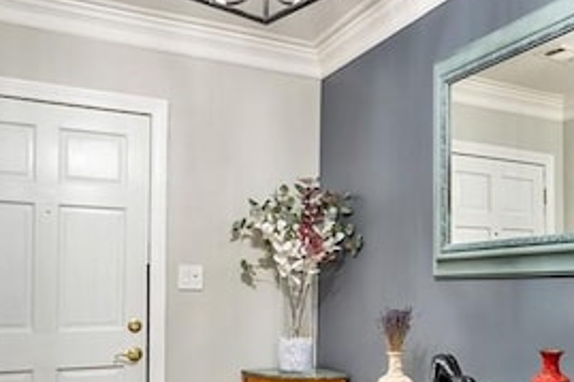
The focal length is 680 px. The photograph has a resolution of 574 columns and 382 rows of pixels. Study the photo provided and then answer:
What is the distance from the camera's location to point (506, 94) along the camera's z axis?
2.37 metres

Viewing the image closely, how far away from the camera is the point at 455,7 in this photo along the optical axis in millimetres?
2747

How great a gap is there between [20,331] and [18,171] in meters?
0.72

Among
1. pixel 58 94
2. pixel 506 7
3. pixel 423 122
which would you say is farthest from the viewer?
pixel 58 94

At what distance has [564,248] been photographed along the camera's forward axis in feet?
6.61

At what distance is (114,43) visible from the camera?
11.7 ft

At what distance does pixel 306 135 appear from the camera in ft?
12.7

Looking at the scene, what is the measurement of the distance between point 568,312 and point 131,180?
2242 millimetres

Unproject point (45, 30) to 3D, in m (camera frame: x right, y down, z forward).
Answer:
(-1.07, -0.71, 3.46)

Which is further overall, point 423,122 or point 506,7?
point 423,122

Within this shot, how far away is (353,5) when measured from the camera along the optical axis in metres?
3.33

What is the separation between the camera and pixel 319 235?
3.39 meters

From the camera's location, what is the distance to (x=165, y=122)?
3.59m

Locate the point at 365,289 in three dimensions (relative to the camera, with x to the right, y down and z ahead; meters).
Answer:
(0.40, 0.49, 3.29)

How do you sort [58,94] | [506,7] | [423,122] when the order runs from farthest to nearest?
[58,94] → [423,122] → [506,7]

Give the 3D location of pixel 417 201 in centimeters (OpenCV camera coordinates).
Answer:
(57, 5, 292)

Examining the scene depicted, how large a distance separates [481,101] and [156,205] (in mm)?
1730

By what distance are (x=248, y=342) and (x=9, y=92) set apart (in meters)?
1.60

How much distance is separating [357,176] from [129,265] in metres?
1.20

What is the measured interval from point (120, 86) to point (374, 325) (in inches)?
66.4

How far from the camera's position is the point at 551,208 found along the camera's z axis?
2099 millimetres

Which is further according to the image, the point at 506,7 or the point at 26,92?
the point at 26,92
